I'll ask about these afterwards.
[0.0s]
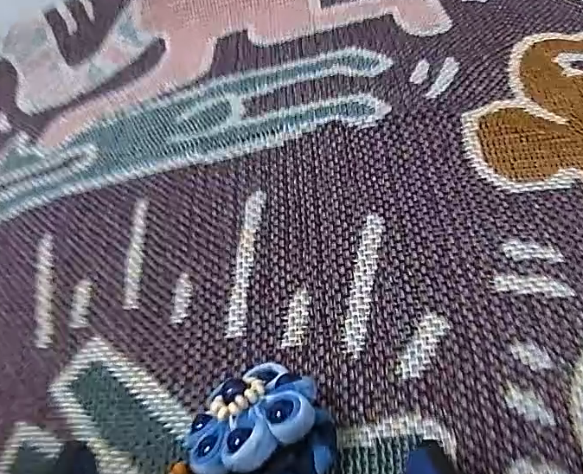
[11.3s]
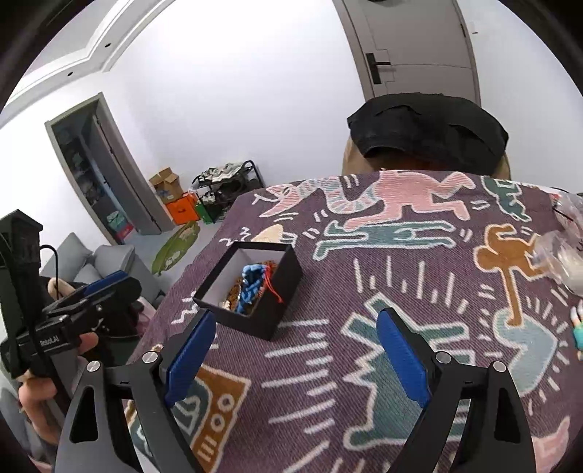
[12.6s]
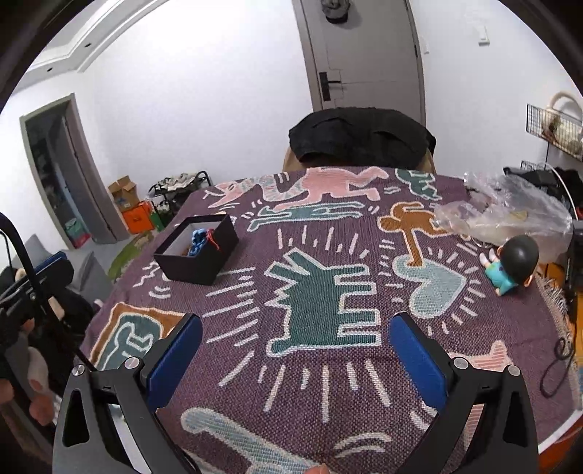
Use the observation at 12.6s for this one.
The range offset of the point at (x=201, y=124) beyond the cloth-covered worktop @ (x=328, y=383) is 54.3 in.
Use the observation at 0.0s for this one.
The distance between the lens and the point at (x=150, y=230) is 8.0 in.
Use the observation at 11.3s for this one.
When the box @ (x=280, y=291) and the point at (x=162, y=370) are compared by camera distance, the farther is the box @ (x=280, y=291).
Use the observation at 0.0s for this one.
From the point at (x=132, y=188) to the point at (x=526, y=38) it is 7.9 in.
